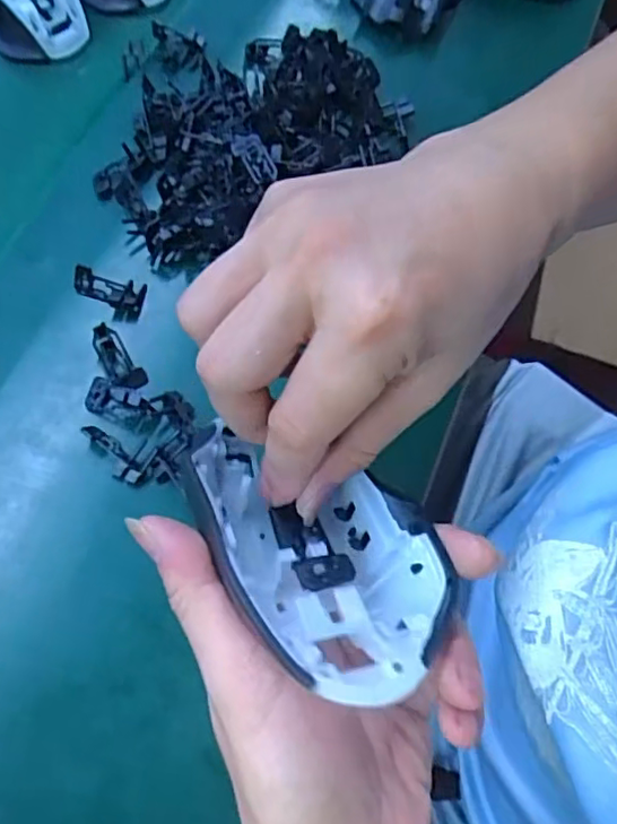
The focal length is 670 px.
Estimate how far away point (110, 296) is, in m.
0.411
